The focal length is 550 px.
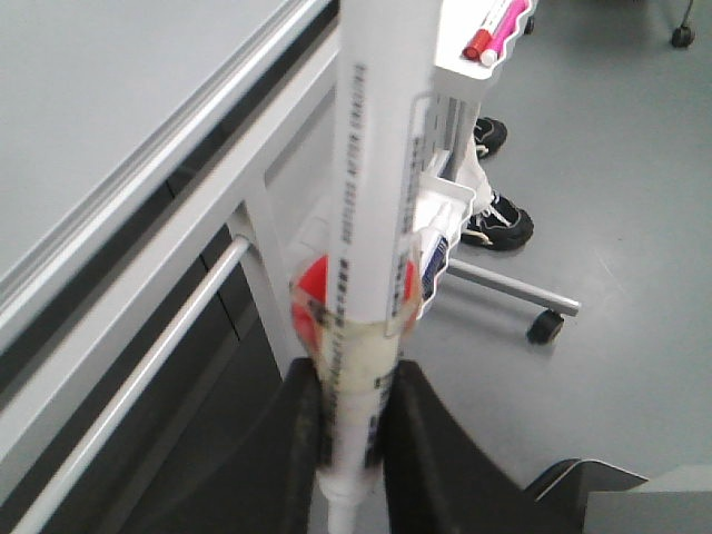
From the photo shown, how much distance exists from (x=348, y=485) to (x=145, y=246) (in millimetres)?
178

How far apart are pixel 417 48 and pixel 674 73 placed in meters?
1.81

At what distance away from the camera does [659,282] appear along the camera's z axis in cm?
115.2

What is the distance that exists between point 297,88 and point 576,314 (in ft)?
2.77

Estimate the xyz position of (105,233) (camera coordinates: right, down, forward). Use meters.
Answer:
(-0.095, -0.004, 0.209)

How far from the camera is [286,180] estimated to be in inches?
13.85

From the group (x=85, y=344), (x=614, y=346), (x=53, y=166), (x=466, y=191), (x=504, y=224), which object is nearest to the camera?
(x=53, y=166)

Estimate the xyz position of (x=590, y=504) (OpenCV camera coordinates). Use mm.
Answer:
(304, 338, 722)

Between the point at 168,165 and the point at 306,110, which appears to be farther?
the point at 306,110

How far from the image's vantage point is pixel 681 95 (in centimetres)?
151.9

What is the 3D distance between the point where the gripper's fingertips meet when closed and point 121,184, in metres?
0.14

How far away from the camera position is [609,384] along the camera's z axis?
101.7 cm

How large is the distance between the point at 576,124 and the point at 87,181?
146.1 cm

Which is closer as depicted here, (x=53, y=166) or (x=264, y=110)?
(x=53, y=166)

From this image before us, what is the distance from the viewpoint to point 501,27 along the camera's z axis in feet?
1.65

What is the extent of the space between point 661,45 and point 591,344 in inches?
42.86

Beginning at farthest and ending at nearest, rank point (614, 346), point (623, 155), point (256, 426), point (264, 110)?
1. point (623, 155)
2. point (614, 346)
3. point (264, 110)
4. point (256, 426)

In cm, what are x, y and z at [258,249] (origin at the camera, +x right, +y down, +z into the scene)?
(-5.9, 0.3, 33.0)

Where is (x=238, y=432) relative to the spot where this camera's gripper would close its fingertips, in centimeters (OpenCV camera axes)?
(-20.4, 29.2, 83.8)

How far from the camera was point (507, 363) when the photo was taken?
104.4 centimetres

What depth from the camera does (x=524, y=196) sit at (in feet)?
4.29

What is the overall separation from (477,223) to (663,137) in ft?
2.00

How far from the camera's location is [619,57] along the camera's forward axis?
162.4cm

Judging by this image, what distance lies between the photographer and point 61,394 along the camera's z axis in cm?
21.4

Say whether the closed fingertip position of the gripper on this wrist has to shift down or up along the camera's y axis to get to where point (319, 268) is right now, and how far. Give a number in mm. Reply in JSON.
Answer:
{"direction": "up", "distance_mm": 29}

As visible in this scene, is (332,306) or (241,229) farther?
(241,229)

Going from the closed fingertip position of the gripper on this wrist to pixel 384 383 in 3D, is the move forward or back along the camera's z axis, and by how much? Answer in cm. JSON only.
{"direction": "back", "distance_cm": 1.9}
